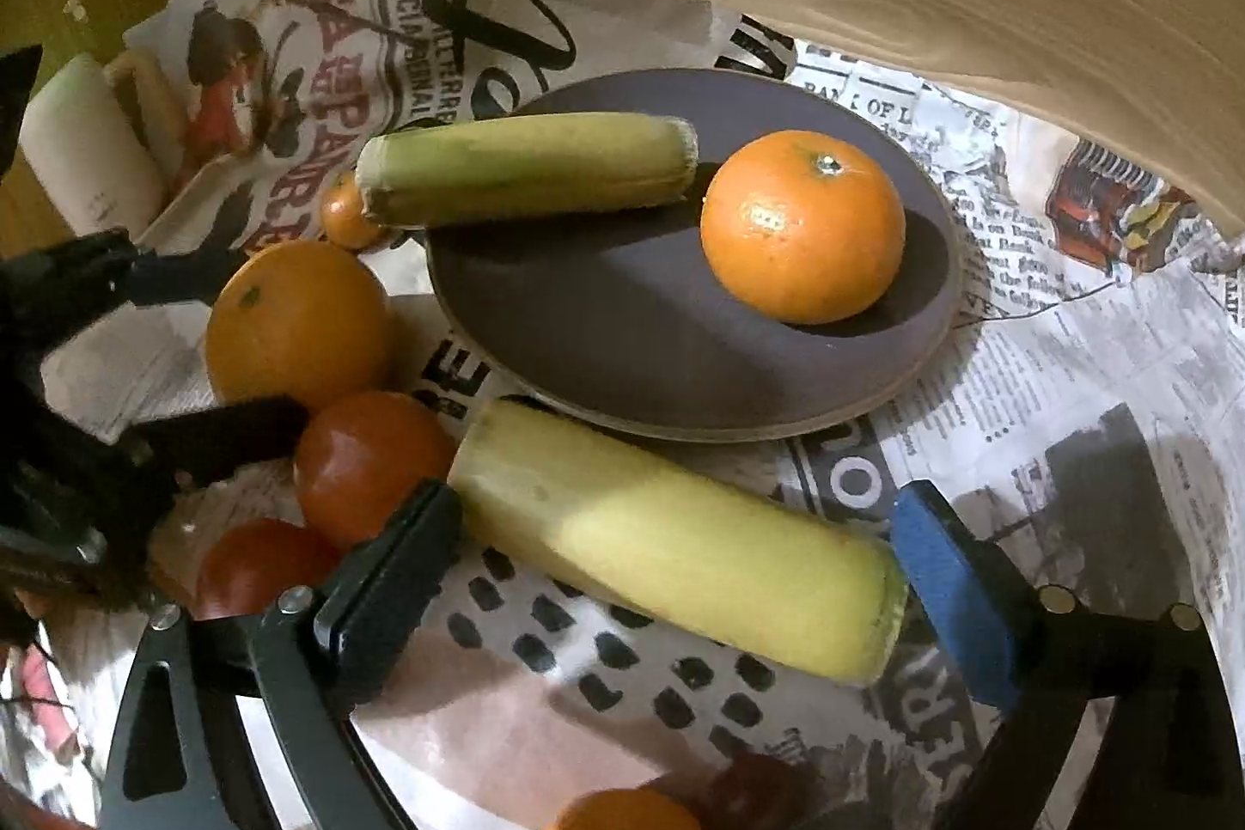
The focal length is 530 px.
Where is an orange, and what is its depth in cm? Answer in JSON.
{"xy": [804, 225], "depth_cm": 14.1}
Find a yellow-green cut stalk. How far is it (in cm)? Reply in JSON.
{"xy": [589, 509], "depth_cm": 10.6}
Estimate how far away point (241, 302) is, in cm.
11.5
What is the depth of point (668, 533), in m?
0.101
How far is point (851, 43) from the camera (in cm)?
24.8
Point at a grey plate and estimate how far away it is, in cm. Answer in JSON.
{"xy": [608, 314], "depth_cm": 16.5}
